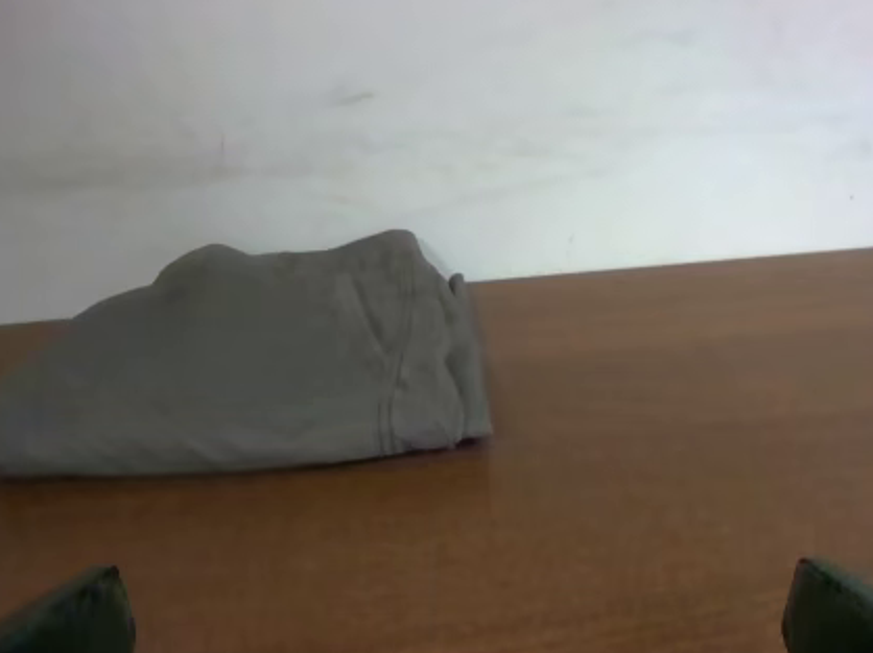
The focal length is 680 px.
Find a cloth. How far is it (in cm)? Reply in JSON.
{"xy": [291, 357], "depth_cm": 46.1}
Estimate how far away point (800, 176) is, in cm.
61.4
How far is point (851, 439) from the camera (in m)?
0.402
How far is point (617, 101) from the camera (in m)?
0.571
